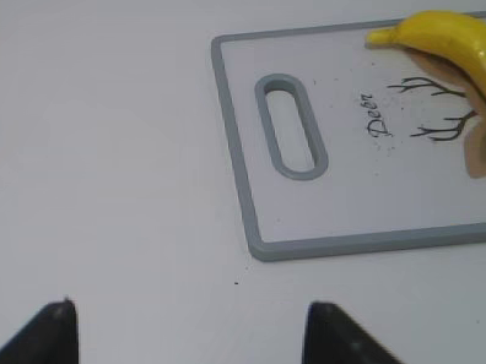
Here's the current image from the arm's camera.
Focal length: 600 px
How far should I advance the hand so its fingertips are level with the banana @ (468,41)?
37.2 centimeters in the pointing direction.

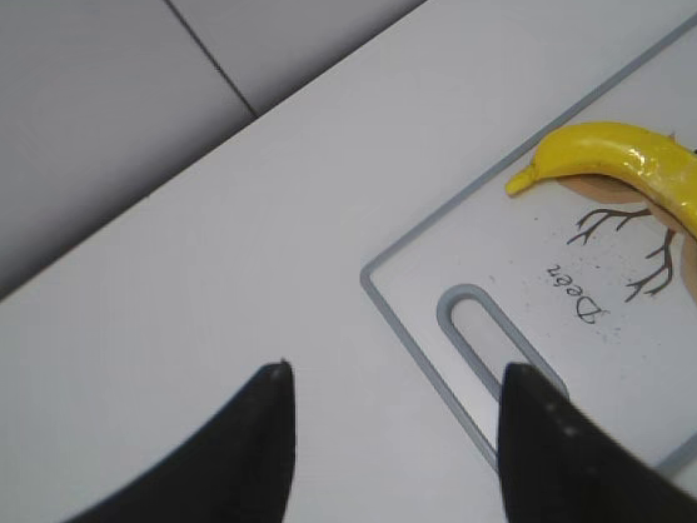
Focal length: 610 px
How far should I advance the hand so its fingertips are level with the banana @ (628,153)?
29.7 centimeters in the pointing direction.

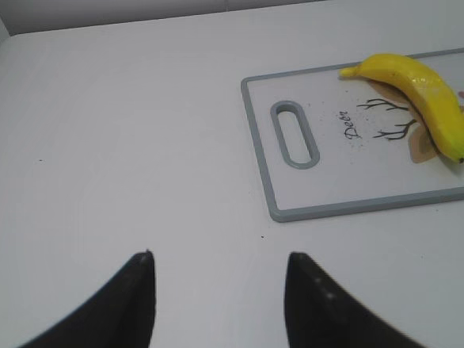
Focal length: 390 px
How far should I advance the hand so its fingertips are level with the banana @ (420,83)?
35.2 centimeters in the pointing direction.

